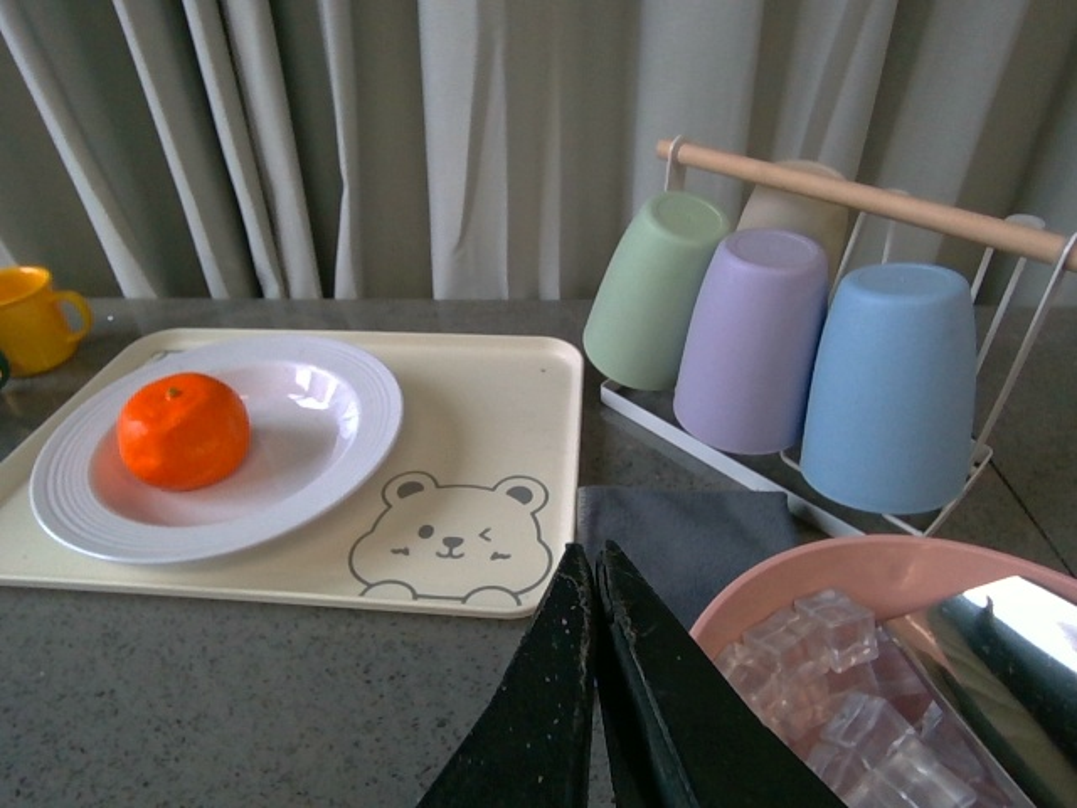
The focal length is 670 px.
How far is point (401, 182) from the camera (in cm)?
58.7
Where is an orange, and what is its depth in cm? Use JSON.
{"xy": [185, 425], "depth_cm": 39.6}
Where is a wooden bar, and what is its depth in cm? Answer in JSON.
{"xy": [1018, 239], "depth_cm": 30.4}
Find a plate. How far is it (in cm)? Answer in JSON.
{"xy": [323, 403], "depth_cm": 48.4}
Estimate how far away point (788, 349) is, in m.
0.326
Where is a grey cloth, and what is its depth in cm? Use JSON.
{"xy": [690, 539], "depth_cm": 36.2}
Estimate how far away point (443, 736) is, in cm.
28.8
